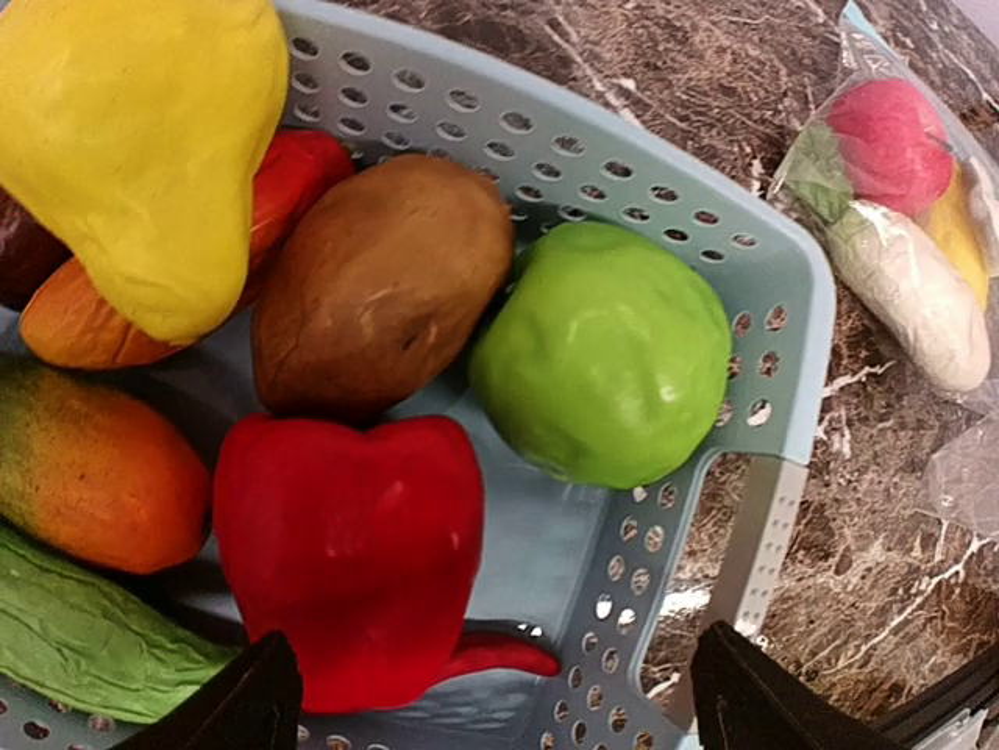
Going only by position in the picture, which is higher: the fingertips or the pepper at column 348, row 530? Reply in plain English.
The pepper at column 348, row 530 is higher in the picture.
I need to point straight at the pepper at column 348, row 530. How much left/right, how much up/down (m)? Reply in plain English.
I'd say 0.033 metres to the left and 0.010 metres up.
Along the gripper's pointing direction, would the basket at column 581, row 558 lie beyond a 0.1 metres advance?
no
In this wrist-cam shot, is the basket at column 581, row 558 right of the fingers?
yes
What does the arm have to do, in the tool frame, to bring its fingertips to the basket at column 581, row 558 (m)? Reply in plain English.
Using the gripper's own axes, the move from the fingertips to the basket at column 581, row 558 is 0.033 metres to the right, 0.053 metres down and 0.085 metres forward.
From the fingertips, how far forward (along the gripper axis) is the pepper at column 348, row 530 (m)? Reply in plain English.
Still 0.027 metres.
